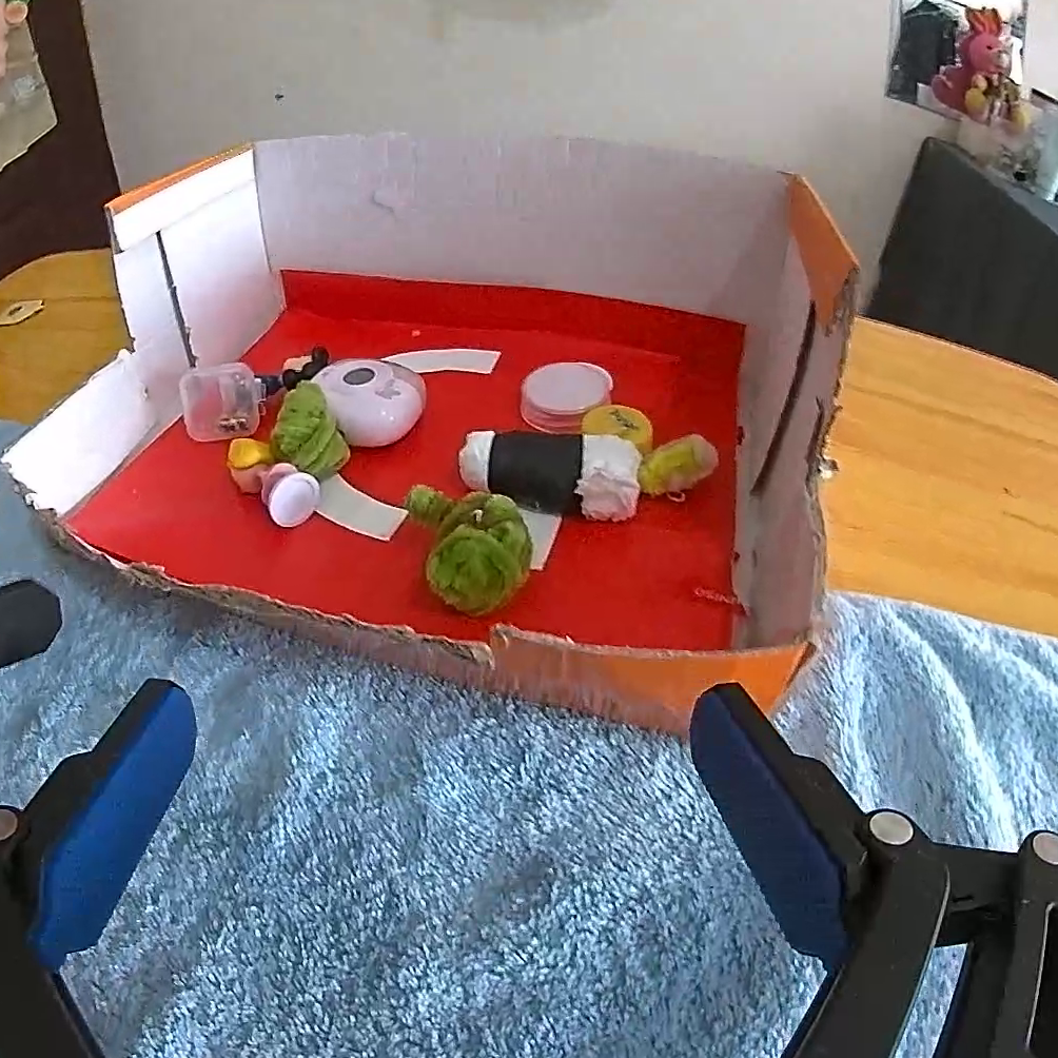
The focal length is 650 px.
An instruction says 'move ___ from the green plush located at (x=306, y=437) to reach the yellow cap located at (x=622, y=423)' in the camera's view. Which word would make it wrong, left or right?
Left.
To start with the rightmost of the two items in the image, which should the arm pick up, the fuzzy green twisty toy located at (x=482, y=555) or the green plush?
The fuzzy green twisty toy.
